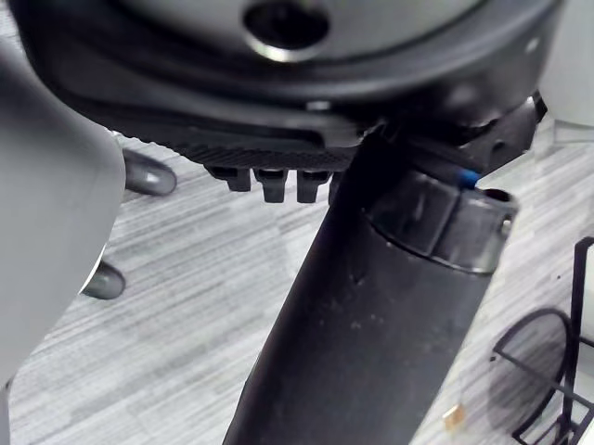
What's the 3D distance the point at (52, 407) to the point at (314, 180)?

788 mm.

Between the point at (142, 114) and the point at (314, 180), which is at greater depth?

The point at (314, 180).

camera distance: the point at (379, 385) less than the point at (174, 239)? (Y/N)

Y.

